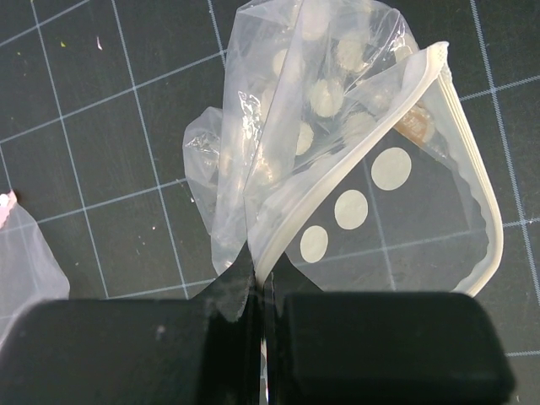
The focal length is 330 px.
Operator: What is the depth value of the spot at pixel [56, 139]? Measure in cm. Answer in a sentence.
Robot: The spot at pixel [56, 139] sits about 38.1 cm away.
Operator: Report the depth value at the spot at pixel [111, 213]. Measure in cm. Answer in a sentence.
Robot: Its depth is about 36.9 cm.
Operator: Depth to the spot at pixel [375, 159], please. Measure in cm. Answer in a sentence.
Robot: I'd say 27.7 cm.
